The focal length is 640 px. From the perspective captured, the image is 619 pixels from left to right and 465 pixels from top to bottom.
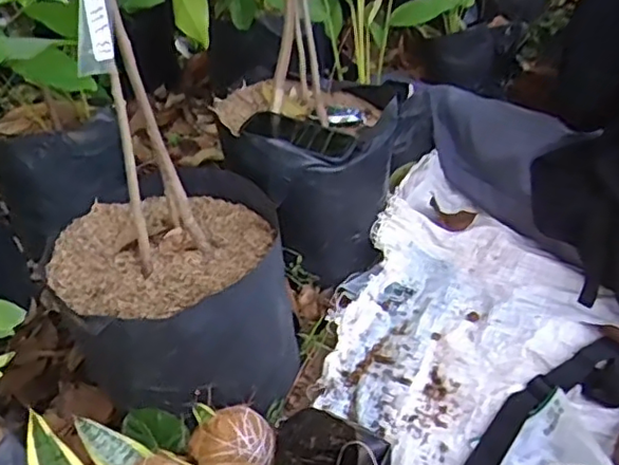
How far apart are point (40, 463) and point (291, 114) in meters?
0.570

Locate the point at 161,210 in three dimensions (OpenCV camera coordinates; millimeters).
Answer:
(-184, -27, 793)

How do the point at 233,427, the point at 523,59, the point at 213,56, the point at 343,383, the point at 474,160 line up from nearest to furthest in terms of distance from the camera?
the point at 233,427 < the point at 343,383 < the point at 474,160 < the point at 213,56 < the point at 523,59

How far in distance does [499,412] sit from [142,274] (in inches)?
17.80

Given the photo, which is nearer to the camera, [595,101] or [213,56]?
[595,101]

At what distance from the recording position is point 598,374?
785 millimetres

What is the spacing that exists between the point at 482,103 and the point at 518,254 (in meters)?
0.300

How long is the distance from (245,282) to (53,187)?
51.9 cm

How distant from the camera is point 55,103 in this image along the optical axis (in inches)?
43.97

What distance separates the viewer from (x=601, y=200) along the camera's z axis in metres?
0.819

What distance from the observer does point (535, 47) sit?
1526 millimetres

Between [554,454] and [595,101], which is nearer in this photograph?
[554,454]

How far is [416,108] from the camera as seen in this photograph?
1136 millimetres

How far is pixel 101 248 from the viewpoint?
743 millimetres

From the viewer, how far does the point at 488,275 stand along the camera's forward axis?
3.195 feet

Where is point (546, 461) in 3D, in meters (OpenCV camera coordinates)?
(0.265, 0.255, 0.716)

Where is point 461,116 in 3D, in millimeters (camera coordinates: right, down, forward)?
(269, -205, 1139)

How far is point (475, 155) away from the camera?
43.34 inches

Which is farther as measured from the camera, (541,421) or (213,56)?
(213,56)

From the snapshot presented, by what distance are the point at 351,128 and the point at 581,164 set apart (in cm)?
32.7

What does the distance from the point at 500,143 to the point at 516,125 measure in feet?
0.133

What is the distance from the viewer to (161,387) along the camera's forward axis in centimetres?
70.2

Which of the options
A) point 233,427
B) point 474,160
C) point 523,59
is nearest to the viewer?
point 233,427
